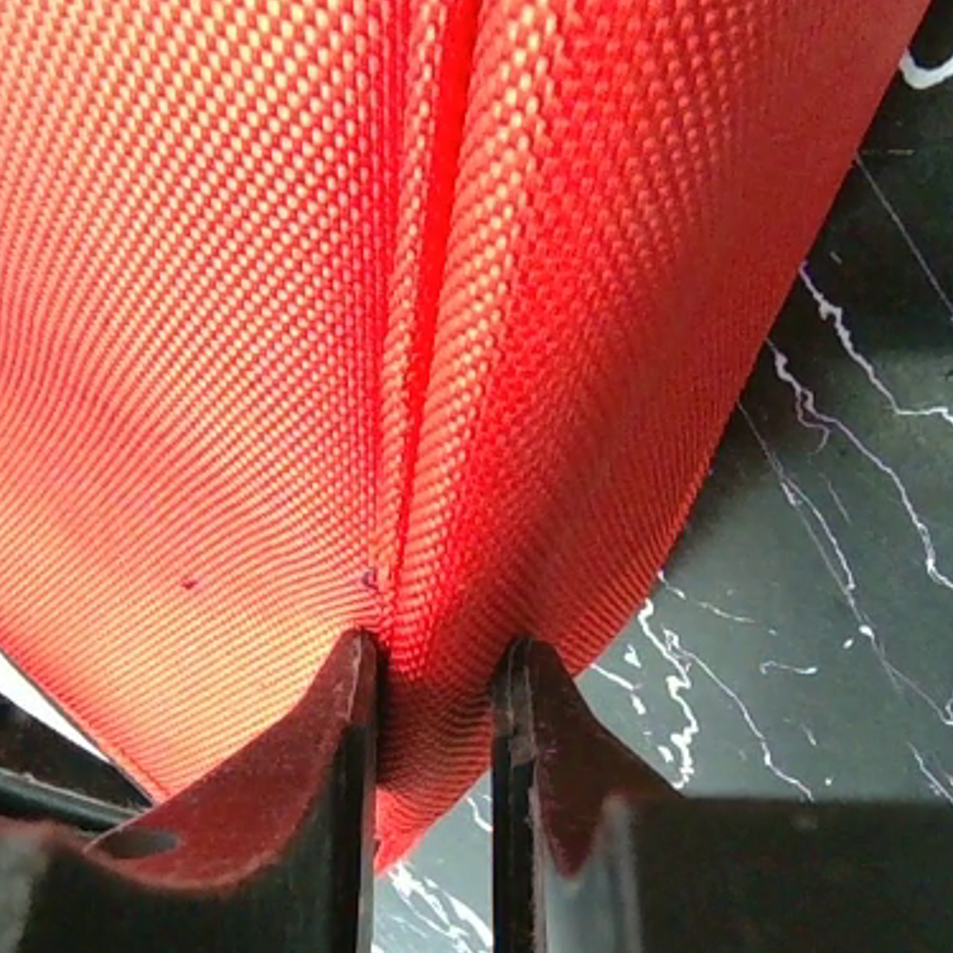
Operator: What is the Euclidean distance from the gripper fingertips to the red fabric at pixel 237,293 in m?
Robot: 0.059
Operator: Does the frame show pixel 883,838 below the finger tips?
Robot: yes
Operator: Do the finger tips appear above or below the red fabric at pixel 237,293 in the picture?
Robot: below
